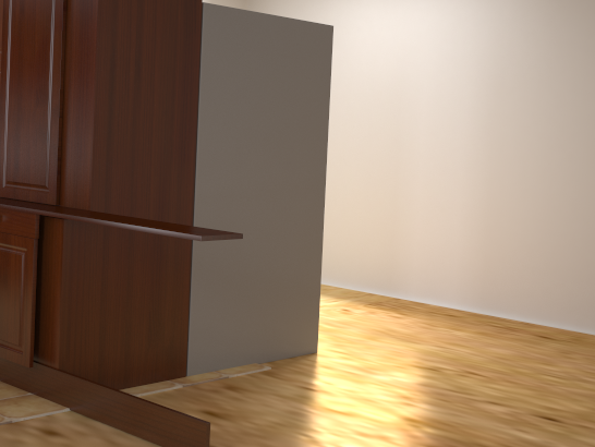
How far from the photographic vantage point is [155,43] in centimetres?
425

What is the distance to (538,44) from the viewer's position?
632cm

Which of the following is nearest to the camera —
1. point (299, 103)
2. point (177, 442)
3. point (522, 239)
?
point (177, 442)

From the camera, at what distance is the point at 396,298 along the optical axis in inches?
282

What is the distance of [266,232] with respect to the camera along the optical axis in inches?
192

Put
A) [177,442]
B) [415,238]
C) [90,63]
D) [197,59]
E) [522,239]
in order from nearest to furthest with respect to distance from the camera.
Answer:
1. [177,442]
2. [90,63]
3. [197,59]
4. [522,239]
5. [415,238]

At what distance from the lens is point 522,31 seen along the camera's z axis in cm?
640

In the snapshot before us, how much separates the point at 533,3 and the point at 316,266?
253 cm

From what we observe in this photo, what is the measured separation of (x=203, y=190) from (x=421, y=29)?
120 inches

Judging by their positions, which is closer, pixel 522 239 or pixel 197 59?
pixel 197 59

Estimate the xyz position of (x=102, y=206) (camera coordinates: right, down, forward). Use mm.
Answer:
(-830, -74, 4144)

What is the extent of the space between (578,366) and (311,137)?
1891mm

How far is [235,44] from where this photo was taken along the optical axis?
181 inches

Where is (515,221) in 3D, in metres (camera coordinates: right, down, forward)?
(1.48, -0.01, 6.49)

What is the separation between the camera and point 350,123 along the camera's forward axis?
747 centimetres

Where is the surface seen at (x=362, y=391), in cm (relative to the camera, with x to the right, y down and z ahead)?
(30, 78, 448)

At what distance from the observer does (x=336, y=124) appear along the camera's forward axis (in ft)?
24.9

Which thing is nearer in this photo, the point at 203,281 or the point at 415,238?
the point at 203,281

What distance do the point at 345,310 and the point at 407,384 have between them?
6.34ft

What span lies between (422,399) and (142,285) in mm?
1364

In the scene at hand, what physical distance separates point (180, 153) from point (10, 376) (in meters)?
1.23

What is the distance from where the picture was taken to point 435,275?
697 cm

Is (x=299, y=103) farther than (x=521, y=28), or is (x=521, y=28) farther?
(x=521, y=28)
